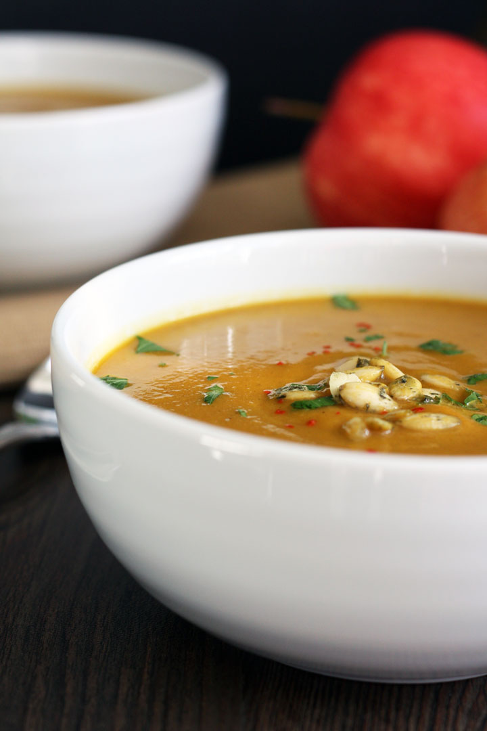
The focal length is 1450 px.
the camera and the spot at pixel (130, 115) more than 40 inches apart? nope
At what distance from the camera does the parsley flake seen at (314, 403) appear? I'd say 40.2 centimetres.
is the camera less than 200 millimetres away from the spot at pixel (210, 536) nope
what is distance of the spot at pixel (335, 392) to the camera That's 40.9 centimetres.
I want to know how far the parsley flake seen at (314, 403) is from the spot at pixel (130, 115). Close to 22.4 centimetres.
